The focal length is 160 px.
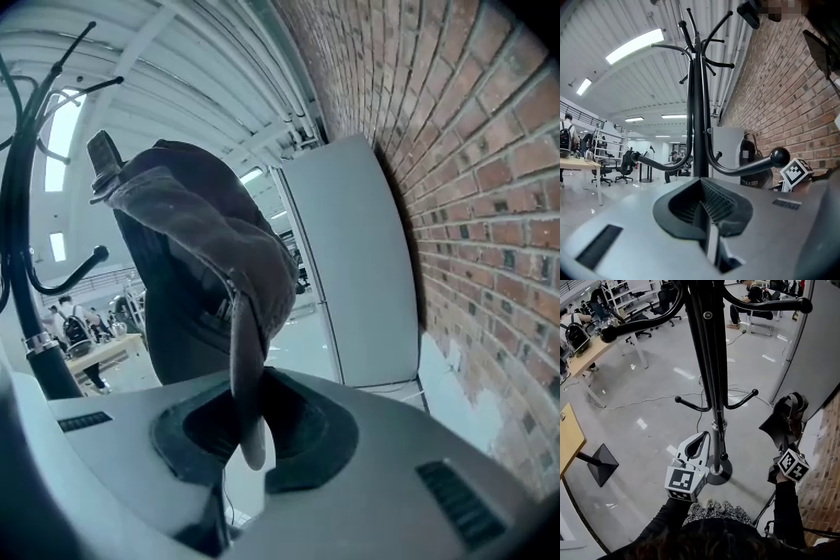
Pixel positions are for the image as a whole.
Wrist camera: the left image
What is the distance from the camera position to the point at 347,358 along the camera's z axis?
3.167 feet

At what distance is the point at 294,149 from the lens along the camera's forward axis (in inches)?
102.39

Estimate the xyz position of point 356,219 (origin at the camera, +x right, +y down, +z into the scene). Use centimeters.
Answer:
(39.3, -31.0, 79.1)

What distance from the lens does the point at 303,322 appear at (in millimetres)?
2653

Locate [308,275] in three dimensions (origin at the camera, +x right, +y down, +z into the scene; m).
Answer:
(0.166, -0.028, 0.939)

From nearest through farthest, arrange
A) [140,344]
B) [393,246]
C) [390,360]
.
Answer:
[393,246], [390,360], [140,344]

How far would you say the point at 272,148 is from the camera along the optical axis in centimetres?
251.4

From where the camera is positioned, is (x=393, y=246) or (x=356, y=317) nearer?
(x=393, y=246)

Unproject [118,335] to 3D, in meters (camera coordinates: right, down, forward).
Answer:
(-1.855, 0.642, 1.308)

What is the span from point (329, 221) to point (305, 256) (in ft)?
0.755

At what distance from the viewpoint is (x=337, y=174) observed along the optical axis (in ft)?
2.513

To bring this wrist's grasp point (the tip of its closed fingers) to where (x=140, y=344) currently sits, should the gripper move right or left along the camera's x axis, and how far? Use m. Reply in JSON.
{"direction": "left", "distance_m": 1.492}

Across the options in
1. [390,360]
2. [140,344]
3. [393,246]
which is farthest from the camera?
[140,344]

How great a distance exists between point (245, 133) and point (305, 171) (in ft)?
6.996

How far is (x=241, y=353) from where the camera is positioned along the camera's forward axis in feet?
0.267

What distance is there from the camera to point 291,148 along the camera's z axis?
2618mm

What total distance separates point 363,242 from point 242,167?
285.1 centimetres

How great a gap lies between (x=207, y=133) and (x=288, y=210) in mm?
2093

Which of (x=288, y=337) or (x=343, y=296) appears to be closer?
(x=343, y=296)

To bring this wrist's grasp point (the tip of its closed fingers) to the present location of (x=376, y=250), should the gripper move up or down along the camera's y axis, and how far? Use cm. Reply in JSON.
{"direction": "up", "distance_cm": 21.0}

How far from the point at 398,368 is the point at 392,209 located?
0.944m

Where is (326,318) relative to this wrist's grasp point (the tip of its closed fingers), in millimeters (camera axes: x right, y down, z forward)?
(300, 176, 860)

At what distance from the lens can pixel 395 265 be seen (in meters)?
0.774

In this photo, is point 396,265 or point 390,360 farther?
point 390,360

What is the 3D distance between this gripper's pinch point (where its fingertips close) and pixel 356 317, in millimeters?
933

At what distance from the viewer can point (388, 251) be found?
2.533 ft

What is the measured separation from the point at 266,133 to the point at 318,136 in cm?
82.6
